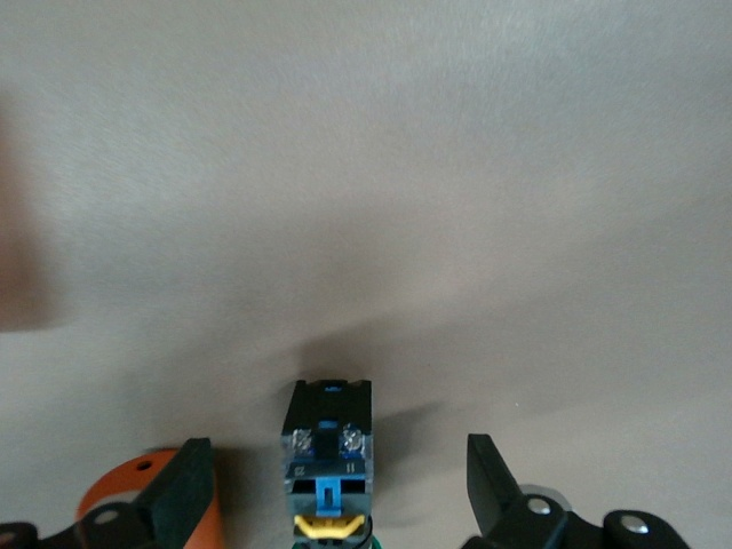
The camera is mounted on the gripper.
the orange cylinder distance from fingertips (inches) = 3.2
